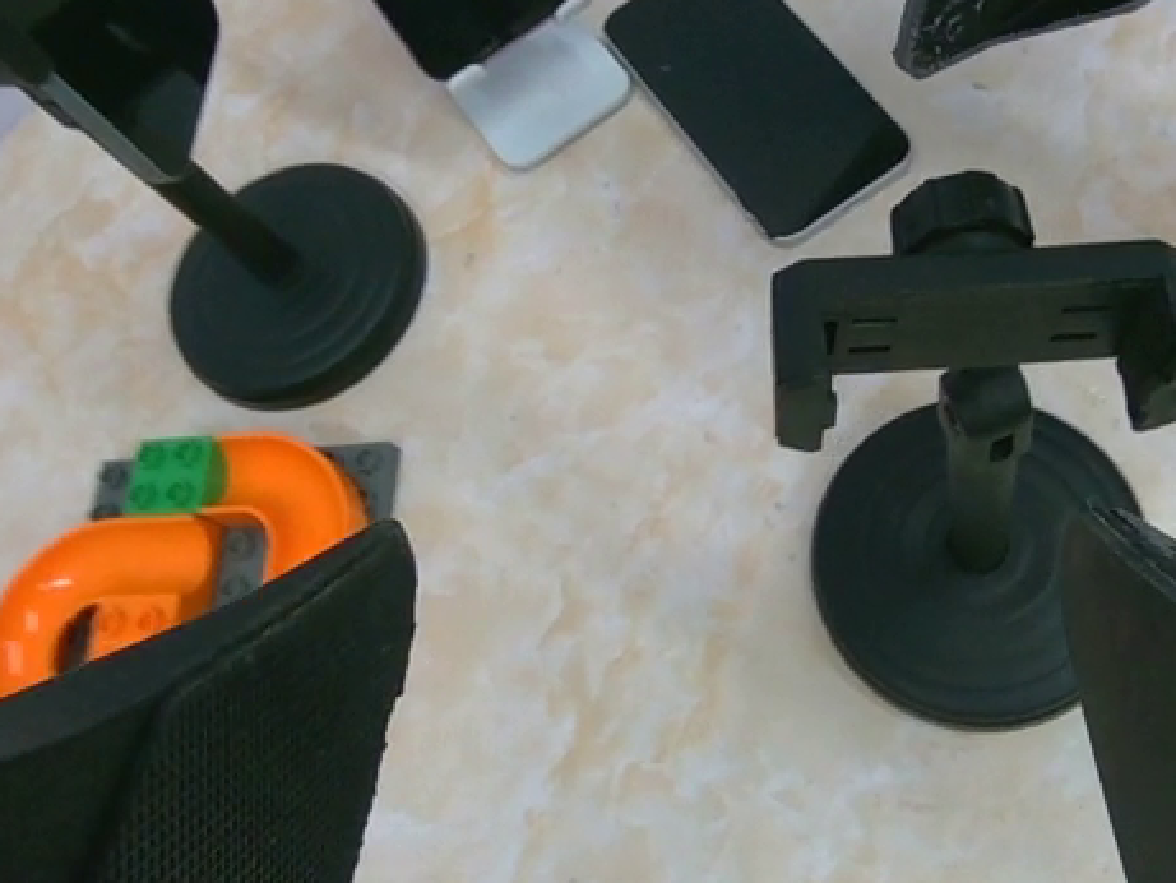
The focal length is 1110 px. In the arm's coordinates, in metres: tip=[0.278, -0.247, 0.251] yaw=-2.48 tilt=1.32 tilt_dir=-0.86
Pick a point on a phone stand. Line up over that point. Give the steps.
Phone stand: pixel (960, 491)
Going straight down, the gripper lands at: (888, 762)
Error right in the picture ≈ 0.029 m
Error up in the picture ≈ 0.057 m
Picture right, in the arm's axes = (cos(yaw), sin(yaw)) = (cos(-2.48), sin(-2.48)) = (-0.789, -0.614)
Picture up, in the arm's axes = (-sin(yaw), cos(yaw)) = (0.614, -0.789)
Move = error right * picture right + error up * picture up = 0.029 * (-0.789, -0.614) + 0.057 * (0.614, -0.789) = (0.012, -0.063) m
Goal = tip + move = (0.278, -0.247) + (0.012, -0.063) = (0.290, -0.310) m
Length of the move = sqrt(0.012^2 + (-0.063)^2) = 0.064 m
Lined up before the move (within 0.02 m)? 0.064 >= 0.02, so no
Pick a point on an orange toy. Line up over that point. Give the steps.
Orange toy: pixel (121, 580)
Going straight down, the gripper lands at: (888, 762)
Error right in the picture ≈ -0.274 m
Error up in the picture ≈ 0.064 m
Picture right, in the arm's axes = (cos(yaw), sin(yaw)) = (cos(-2.48), sin(-2.48)) = (-0.789, -0.614)
Picture up, in the arm's axes = (-sin(yaw), cos(yaw)) = (0.614, -0.789)
Move = error right * picture right + error up * picture up = -0.274 * (-0.789, -0.614) + 0.064 * (0.614, -0.789) = (0.255, 0.118) m
Goal = tip + move = (0.278, -0.247) + (0.255, 0.118) = (0.533, -0.129) m
Length of the move = sqrt(0.255^2 + 0.118^2) = 0.281 m
Lined up before the move (within 0.02 m)? 0.281 >= 0.02, so no
